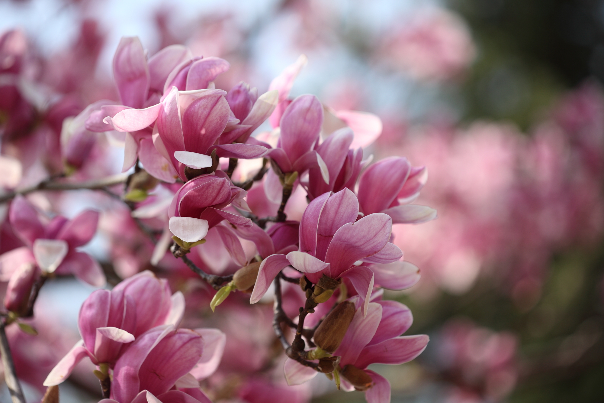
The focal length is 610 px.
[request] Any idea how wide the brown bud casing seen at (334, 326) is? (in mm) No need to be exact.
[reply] 17 millimeters.
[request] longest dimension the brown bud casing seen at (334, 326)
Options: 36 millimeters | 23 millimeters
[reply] 36 millimeters
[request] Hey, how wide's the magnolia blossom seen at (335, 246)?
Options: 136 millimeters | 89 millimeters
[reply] 89 millimeters
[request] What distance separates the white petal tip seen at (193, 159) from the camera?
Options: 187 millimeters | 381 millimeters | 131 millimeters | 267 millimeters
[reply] 381 millimeters
